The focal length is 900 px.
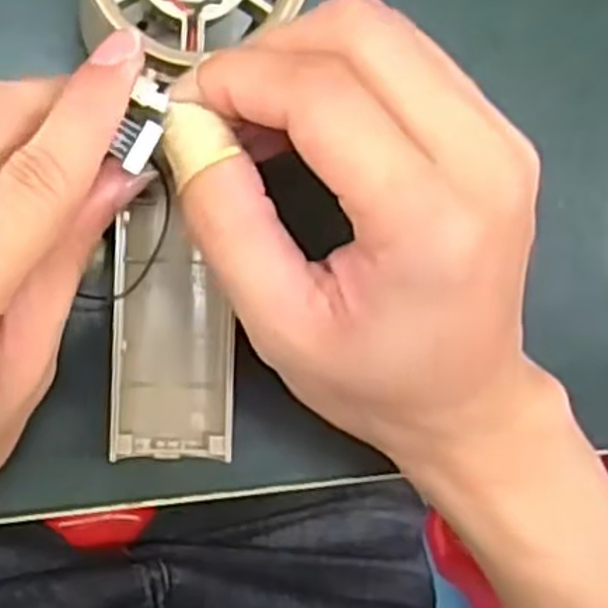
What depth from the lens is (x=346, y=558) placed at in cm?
49.7

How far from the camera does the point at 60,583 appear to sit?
0.43m

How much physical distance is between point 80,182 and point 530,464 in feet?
0.47

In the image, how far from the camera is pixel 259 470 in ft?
0.94

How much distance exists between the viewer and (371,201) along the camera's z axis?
19.5cm

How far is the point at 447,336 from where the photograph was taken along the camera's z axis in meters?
0.21

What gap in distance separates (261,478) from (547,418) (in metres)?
0.09

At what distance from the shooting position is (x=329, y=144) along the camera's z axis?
0.19 meters

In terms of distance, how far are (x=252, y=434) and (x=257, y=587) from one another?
20.6cm

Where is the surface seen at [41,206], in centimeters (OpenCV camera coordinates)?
(-5.7, -2.1, 19.1)

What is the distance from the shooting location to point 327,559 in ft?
1.62

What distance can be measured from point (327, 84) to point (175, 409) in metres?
0.10

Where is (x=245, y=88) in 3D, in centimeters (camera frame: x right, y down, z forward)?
(-1.3, -4.6, 19.9)

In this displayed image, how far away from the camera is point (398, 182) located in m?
0.19

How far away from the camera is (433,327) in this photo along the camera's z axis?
0.21 metres

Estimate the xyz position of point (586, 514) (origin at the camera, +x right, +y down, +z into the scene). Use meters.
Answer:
(0.079, 0.061, 0.270)

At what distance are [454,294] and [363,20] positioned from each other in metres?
0.06
